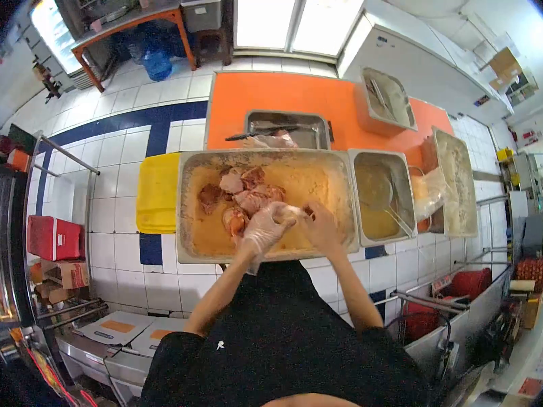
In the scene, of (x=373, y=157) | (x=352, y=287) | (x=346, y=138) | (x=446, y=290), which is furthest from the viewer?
(x=446, y=290)

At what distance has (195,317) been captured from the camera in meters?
0.362

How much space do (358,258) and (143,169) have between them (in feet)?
5.303

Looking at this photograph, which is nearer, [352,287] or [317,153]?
[352,287]

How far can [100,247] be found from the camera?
1.286 metres

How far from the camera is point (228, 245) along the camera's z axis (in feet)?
2.185

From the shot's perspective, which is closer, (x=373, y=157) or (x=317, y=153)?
(x=317, y=153)

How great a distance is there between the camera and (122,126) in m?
1.472

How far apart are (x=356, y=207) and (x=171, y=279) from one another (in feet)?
4.492

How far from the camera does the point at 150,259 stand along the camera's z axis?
4.375ft

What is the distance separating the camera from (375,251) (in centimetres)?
152.0

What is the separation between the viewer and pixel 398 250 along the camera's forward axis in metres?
1.564

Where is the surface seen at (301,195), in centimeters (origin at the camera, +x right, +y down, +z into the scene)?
(10.5, -2.9, 73.6)

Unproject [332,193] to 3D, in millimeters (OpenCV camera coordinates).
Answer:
(213, -35, 707)

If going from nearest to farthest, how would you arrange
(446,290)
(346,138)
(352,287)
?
(352,287)
(346,138)
(446,290)

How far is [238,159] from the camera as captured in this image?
0.623 meters

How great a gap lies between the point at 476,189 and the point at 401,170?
2.212m

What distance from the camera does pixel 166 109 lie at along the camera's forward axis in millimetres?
1625

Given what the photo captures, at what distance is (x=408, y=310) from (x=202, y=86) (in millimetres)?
2635

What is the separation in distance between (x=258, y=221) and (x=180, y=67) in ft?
6.390

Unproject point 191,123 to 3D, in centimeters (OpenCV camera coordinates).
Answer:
(-66.8, -65.7, 155.1)

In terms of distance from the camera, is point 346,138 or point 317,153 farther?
point 346,138

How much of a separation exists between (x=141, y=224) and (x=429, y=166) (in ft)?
4.632
